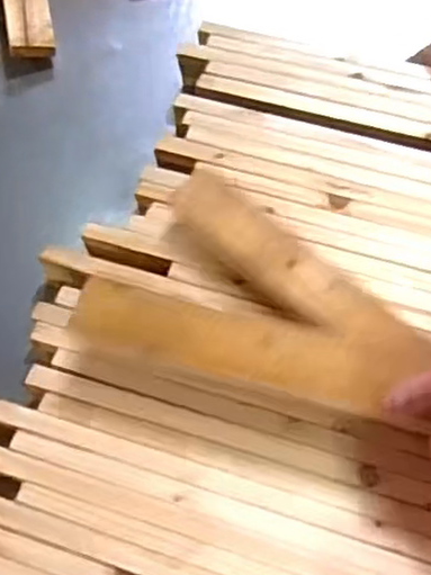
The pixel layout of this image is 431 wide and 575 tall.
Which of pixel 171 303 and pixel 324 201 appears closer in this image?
pixel 171 303

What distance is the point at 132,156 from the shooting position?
2.638ft

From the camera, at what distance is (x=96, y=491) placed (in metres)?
0.592

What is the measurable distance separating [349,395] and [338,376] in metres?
0.016

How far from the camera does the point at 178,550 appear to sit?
570 mm

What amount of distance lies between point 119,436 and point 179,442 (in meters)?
0.048

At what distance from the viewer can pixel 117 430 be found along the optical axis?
2.000ft

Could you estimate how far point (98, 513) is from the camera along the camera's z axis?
585 millimetres

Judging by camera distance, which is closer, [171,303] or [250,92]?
[171,303]

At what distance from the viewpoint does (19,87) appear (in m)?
0.844

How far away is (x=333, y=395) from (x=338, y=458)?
0.162ft

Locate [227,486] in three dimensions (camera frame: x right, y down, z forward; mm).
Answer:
(9, 147, 583)

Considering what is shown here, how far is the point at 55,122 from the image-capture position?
826 millimetres

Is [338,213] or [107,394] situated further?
[338,213]

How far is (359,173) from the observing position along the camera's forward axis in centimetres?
70.4

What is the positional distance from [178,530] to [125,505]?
0.143 feet

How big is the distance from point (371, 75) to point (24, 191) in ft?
1.206

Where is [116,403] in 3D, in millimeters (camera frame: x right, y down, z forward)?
(-77, 90, 615)

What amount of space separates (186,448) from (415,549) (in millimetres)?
181

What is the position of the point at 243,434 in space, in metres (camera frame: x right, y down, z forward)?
(0.022, 0.111, 0.595)

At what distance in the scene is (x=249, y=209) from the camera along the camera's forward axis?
0.657 metres
